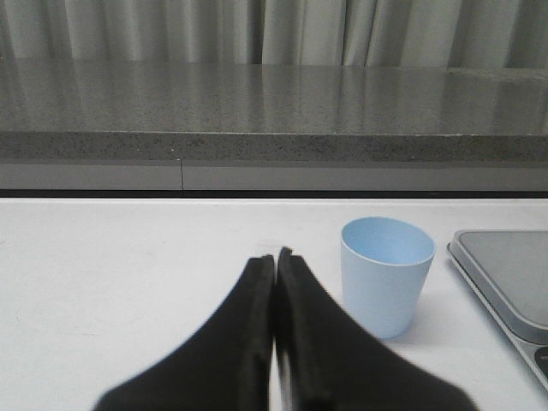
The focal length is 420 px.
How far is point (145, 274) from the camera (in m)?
0.429
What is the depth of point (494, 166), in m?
0.599
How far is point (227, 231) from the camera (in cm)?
51.0
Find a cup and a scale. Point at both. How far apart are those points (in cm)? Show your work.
Cup: at (387, 253), depth ≈ 38.9 cm
Scale: at (503, 265), depth ≈ 39.3 cm
Offset across the image ≈ 10.8 cm
Depth offset = 39.3 - 38.9 = 0.4 cm
Straight-line distance = √(offset across the image² + depth offset²) = √(10.8² + 0.4²) = 10.8 cm
